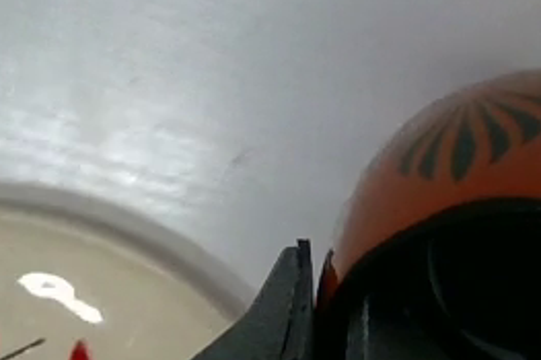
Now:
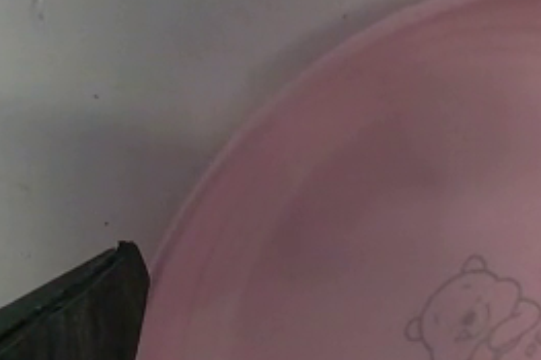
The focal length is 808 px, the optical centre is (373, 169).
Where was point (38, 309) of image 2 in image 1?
on the gripper
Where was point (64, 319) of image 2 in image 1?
on the gripper
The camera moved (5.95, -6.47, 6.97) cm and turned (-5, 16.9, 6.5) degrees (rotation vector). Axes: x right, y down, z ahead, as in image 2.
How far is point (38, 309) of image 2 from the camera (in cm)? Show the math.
Same point in image 1: it moves with the camera, so can't triangulate
Depth by eye ≈ 11.1 cm
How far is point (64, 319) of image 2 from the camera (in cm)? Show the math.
Same point in image 1: it moves with the camera, so can't triangulate
Depth by eye ≈ 11.3 cm
